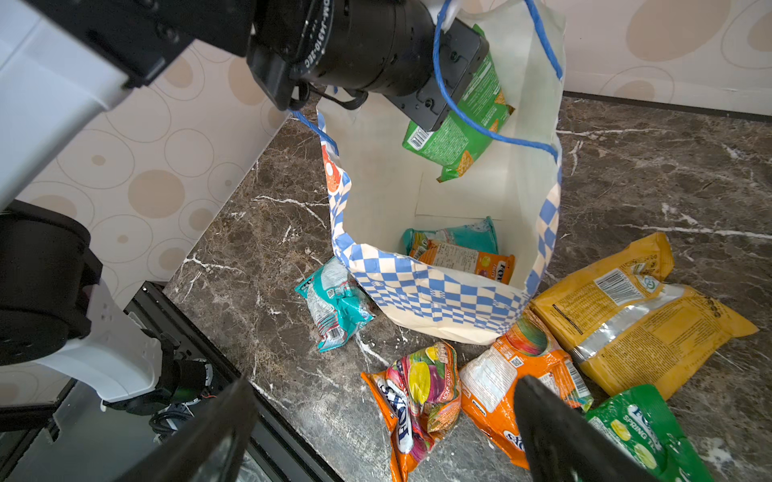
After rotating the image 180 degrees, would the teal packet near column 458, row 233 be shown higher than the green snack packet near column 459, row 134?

yes

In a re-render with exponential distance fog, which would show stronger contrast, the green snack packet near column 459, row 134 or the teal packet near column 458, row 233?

the green snack packet

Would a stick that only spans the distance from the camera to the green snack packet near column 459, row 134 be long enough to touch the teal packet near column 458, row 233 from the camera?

no

